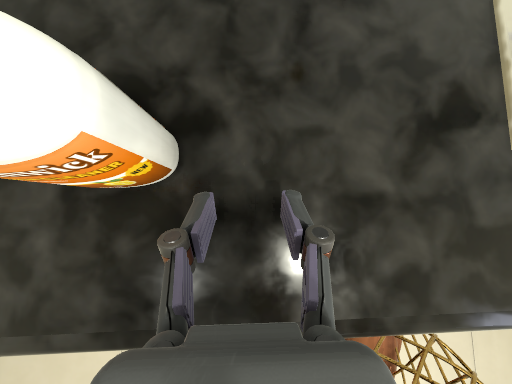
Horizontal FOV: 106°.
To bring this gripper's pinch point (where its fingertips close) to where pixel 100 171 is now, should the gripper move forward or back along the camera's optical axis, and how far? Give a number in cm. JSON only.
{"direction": "back", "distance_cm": 2.6}

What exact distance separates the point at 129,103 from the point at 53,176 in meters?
0.06

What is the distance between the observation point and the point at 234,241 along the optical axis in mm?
175

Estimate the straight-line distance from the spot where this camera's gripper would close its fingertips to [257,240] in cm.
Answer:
4.9

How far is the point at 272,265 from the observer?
0.17 meters

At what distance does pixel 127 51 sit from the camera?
185 millimetres

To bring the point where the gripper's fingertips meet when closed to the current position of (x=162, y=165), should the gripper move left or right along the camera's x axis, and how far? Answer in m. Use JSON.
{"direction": "left", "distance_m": 0.067}

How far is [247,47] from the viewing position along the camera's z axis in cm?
18.7

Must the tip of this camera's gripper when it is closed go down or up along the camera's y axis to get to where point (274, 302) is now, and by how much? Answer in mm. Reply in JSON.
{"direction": "down", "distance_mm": 83}

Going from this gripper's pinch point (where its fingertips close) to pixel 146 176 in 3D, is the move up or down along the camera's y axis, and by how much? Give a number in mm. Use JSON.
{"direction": "up", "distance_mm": 28}

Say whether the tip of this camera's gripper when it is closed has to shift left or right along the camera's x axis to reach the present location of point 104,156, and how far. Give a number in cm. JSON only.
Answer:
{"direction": "left", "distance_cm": 7.2}

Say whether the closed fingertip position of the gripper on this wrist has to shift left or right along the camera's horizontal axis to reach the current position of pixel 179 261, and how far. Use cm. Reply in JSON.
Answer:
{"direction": "left", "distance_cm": 2.9}

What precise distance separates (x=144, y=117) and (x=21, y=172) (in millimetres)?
63

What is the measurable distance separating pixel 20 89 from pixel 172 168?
0.348ft

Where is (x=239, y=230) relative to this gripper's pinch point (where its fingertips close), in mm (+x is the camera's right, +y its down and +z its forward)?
(-10, 19, 40)

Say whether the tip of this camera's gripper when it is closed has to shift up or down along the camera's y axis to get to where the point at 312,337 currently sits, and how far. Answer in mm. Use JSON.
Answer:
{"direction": "down", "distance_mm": 29}

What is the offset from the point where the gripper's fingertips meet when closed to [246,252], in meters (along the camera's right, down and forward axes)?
(-0.003, 0.039, 0.039)

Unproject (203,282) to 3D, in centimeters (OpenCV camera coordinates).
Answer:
(-4.7, 8.1, 17.2)

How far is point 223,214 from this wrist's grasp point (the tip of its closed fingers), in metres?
0.05

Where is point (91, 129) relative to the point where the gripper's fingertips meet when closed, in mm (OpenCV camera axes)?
(-65, -43, -53)
